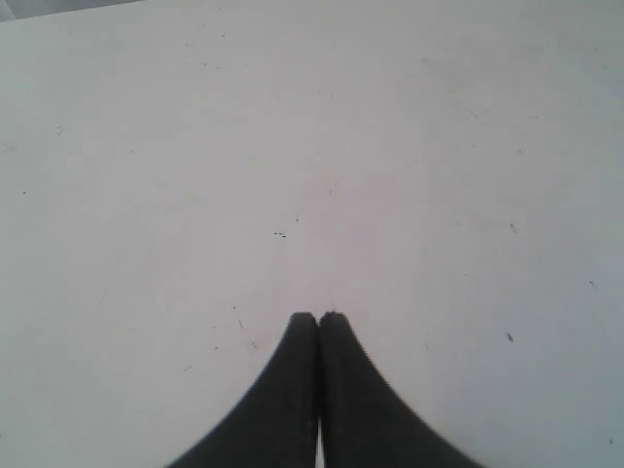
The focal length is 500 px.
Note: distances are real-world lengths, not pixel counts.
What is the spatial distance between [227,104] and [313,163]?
0.108m

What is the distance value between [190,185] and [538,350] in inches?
9.10

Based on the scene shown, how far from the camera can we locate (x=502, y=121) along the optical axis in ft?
1.183

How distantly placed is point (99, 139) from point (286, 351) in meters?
0.347

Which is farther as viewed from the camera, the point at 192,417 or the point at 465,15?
the point at 465,15

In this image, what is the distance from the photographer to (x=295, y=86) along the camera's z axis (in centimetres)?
41.7

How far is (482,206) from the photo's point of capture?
0.993 ft

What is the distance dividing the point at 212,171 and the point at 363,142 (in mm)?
109

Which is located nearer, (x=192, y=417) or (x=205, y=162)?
(x=192, y=417)

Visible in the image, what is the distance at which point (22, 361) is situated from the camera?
25.9 centimetres

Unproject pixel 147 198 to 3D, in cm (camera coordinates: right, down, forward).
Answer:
(-11.0, -2.4, 33.7)

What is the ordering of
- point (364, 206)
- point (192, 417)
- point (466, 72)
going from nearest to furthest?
point (192, 417) → point (364, 206) → point (466, 72)

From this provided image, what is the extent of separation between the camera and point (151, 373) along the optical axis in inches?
9.68

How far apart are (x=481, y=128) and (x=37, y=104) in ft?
1.192

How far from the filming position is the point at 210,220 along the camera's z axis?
1.039 ft

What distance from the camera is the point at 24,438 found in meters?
0.230

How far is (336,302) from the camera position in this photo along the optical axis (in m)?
0.264

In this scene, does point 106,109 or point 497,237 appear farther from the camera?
point 106,109

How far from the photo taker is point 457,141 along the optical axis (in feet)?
1.148

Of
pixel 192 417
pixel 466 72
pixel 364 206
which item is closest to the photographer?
pixel 192 417

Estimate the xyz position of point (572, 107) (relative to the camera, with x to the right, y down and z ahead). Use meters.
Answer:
(0.188, -0.092, 0.365)

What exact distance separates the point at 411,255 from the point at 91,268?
0.185 meters

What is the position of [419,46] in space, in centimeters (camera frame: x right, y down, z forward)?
(9.6, -16.7, 44.8)
